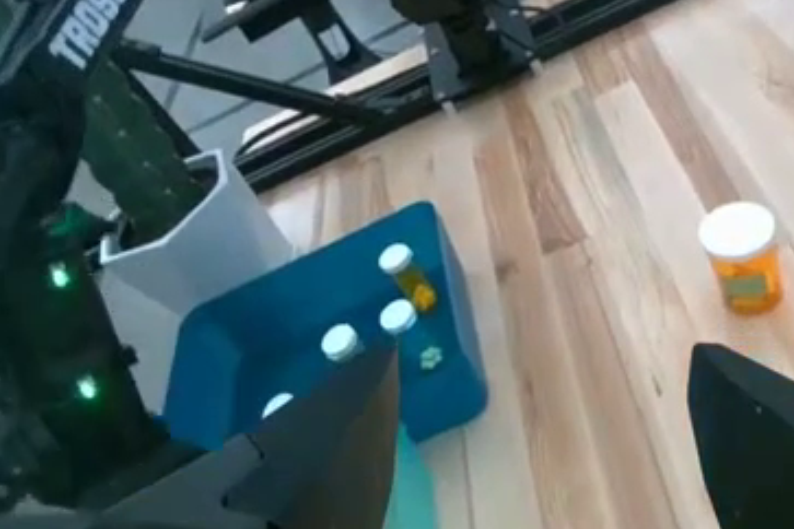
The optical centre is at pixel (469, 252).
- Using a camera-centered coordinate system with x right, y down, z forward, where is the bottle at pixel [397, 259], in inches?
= [-2.5, 0.1, 22.2]
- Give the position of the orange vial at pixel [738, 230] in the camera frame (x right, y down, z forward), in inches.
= [6.3, -0.6, 17.1]
